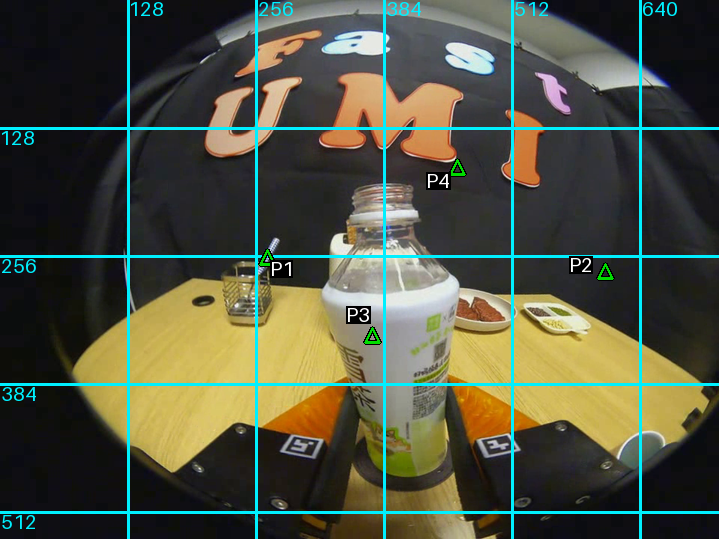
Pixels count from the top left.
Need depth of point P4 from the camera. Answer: The distance between the lens and point P4 is 20.8 inches.
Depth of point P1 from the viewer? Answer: The depth at point P1 is 16.4 inches.
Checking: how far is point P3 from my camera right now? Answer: Along the camera's viewing axis, point P3 is 3.3 inches out.
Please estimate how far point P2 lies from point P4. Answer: The vector from point P2 to point P4 has a length of 33.3 inches.
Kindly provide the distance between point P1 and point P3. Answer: Going straight from point P1 to point P3 covers 14.8 inches.
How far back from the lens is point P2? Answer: The distance from the camera to point P2 is 25.2 inches.
